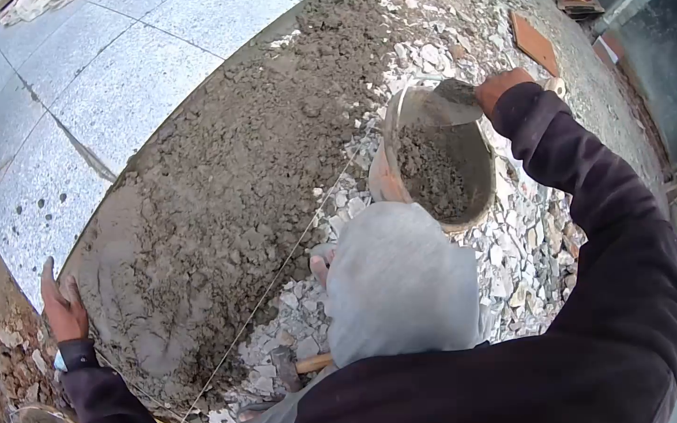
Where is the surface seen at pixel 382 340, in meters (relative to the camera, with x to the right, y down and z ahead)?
(0.048, 0.134, 0.280)

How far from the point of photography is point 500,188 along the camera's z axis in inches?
33.93

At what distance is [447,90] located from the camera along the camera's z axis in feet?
1.34

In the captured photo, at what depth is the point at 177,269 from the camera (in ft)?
1.61

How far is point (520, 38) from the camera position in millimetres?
1259

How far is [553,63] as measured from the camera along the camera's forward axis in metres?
1.27

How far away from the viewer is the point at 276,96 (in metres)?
0.70

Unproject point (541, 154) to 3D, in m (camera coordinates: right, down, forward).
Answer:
(0.213, -0.057, 0.243)

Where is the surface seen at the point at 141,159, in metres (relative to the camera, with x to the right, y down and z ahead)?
(-0.444, -0.119, 0.537)

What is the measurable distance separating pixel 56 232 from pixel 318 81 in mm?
793

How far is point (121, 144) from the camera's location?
1.677 feet

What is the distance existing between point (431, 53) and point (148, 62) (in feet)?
3.15

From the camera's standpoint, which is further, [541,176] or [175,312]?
[175,312]

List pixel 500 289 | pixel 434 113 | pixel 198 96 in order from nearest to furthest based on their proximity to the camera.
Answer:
pixel 434 113 → pixel 198 96 → pixel 500 289

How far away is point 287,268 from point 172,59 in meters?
0.62

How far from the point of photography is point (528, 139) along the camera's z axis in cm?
24.2

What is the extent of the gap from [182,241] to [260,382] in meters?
0.35

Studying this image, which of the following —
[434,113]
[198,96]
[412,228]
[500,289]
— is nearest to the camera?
[412,228]

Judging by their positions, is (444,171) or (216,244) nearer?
(216,244)

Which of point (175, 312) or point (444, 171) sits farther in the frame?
point (444, 171)

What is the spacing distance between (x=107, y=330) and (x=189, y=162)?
1.362ft

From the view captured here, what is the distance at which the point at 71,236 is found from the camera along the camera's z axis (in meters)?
0.43

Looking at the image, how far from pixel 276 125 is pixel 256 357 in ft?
1.81
